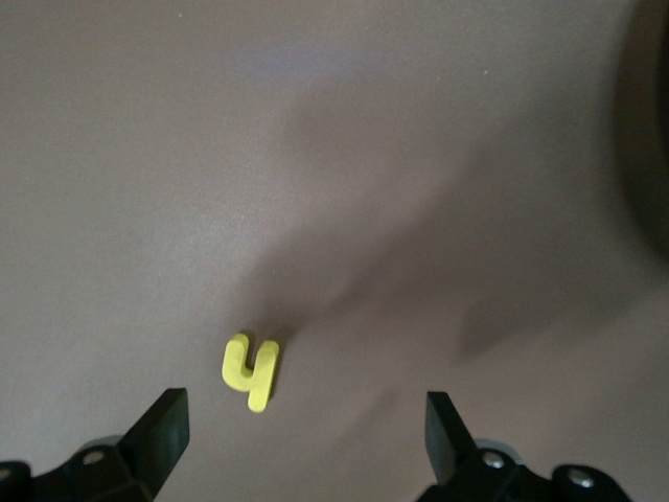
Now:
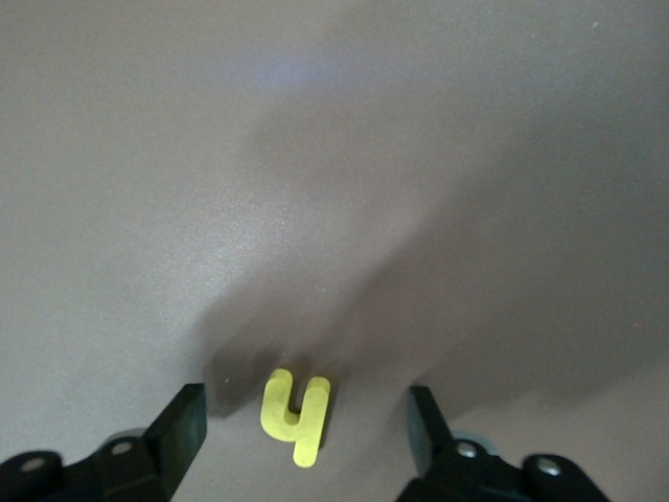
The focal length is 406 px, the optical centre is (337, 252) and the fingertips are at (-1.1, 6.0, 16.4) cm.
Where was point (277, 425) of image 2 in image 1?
[235, 377]
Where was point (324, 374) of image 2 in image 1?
[274, 338]
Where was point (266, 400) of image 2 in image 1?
[226, 357]
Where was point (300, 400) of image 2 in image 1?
[254, 358]
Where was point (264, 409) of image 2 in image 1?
[225, 364]
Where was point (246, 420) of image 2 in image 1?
[210, 373]
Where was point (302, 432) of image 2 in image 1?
[255, 383]
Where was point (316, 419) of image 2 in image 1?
[266, 374]
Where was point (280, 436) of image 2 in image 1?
[237, 387]
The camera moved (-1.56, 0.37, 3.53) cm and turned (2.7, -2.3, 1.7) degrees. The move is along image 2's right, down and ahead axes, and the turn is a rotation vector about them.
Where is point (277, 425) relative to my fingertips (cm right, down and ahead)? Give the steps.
In image 1: (235, 377)
Lens distortion: small
With the camera's turn undone = (235, 377) rotated by (-2.7, 2.3, -1.7) degrees = (255, 400)
Shift in y = 400 − 425 = -25 px
Pixels from centre = 400 − 252 = 148 px
Depth = (focal length × move down − pixels from centre × move ahead) ÷ shift = (406 × 0.37 − 148 × 3.53) ÷ (-25) = (150.22 − 522.44) ÷ (-25) = -372.22 ÷ (-25) = 14.9 cm
Right of the camera = (x − centre x) × depth ÷ focal length = (277 − 337) × 14.9 ÷ 406 = -2.2 cm
Down from the camera = (y − centre y) × depth ÷ focal length = (425 − 252) × 14.9 ÷ 406 = 6.3 cm
Offset = (right, down, depth) − fingertips = (-2.2, 6.3, 14.9) − (-1.1, 6.0, 16.4) = (-1.1, 0.3, -1.5) cm
If I closed now, would that point be between the fingertips? yes
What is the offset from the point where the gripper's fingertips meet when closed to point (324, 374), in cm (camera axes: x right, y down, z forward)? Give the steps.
In image 1: (274, 338)
Lens distortion: small
With the camera's turn undone = (274, 338) rotated by (-2.7, 2.3, -1.7) degrees = (293, 359)
Shift in x = 293 − 324 = -31 px
Pixels from centre = 293 − 337 = -44 px
Depth = (focal length × move right − pixels from centre × move ahead) ÷ shift = (406 × (-1.56) − (-44) × 3.53) ÷ (-31) = (-633.36 − (-155.32)) ÷ (-31) = -478.04 ÷ (-31) = 15.4 cm
Right of the camera = (x − centre x) × depth ÷ focal length = (324 − 337) × 15.4 ÷ 406 = -0.5 cm
Down from the camera = (y − centre y) × depth ÷ focal length = (374 − 252) × 15.4 ÷ 406 = 4.6 cm
Offset = (right, down, depth) − fingertips = (-0.5, 4.6, 15.4) − (-1.1, 6.0, 16.4) = (0.6, -1.4, -1.0) cm
If I closed now, would that point be between the fingertips? maybe
